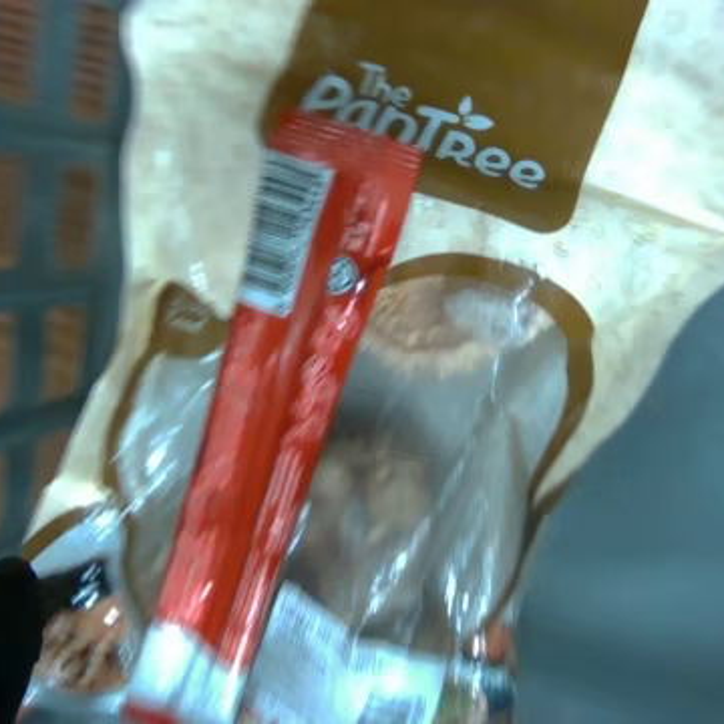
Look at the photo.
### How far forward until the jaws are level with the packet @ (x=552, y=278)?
64 mm

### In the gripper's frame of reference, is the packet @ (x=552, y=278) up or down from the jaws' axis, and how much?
up by 27 mm

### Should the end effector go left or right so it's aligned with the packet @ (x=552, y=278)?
right

